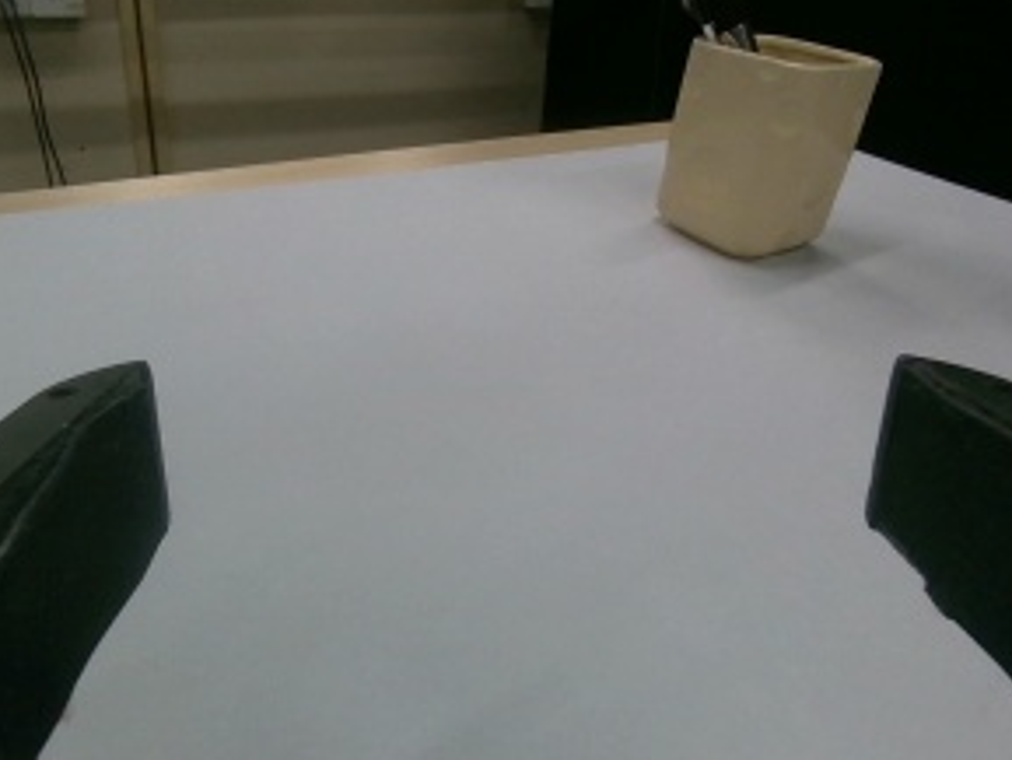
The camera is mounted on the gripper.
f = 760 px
Q: The cream square cup — how wide is it in reality? No need to be exact. Spell it out.
A: ninety-eight millimetres
Q: Can you tell how far the cream square cup is from the camera? No need to be exact. Spell it out.
A: three hundred eighty-seven millimetres
